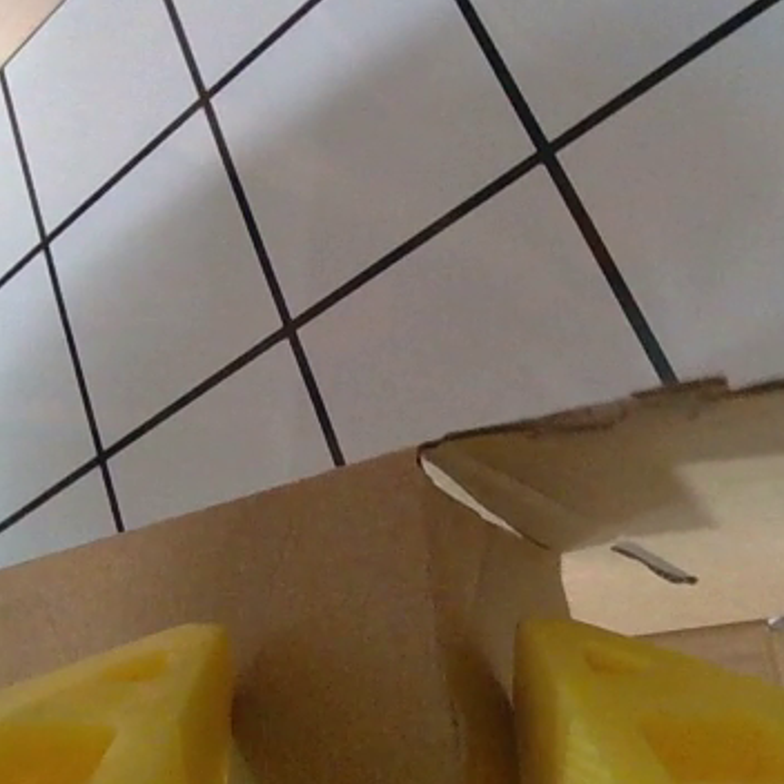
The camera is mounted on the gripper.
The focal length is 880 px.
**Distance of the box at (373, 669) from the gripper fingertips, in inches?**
0.5

